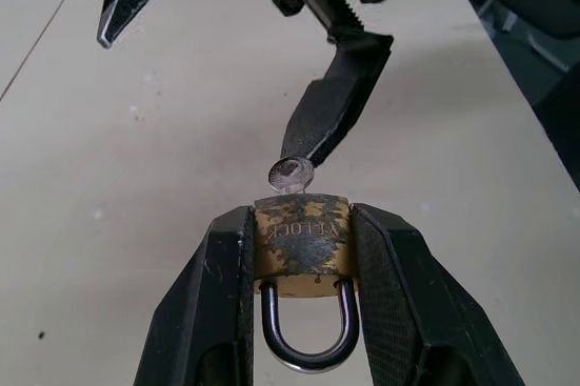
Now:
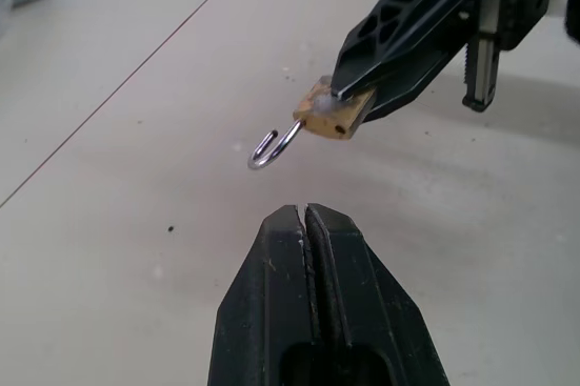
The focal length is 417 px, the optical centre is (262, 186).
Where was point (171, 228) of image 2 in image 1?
[41, 334]
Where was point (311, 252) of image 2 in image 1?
on the gripper
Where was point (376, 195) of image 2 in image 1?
hidden
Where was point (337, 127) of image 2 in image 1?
moved
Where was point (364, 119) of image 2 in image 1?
moved
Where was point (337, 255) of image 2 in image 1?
on the gripper
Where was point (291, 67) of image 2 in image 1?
[139, 105]
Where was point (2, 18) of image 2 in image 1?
out of view
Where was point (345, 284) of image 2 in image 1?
on the gripper
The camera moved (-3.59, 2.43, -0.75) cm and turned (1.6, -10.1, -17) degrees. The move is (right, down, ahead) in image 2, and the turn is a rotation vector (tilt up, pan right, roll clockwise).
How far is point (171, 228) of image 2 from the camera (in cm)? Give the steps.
Same point in image 1: (41, 334)
Lens distortion: small
With the camera's turn undone = (41, 334) rotated by (-1.6, 10.1, 17) degrees = (94, 279)
Disparity in x = 94 - 171 = -77 px
Pixels from centre = 94 - 262 = -168 px
Depth = (focal length · move right - pixels from centre · move ahead) / disparity = (417 · (-3.59) - (-168) · (-0.75)) / (-77) = (-1497.03 - 126) / (-77) = -1623.03 / (-77) = 21.1 cm
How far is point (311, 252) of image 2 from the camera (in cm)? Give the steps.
Same point in image 1: it moves with the camera, so can't triangulate
Depth by eye ≈ 7.6 cm
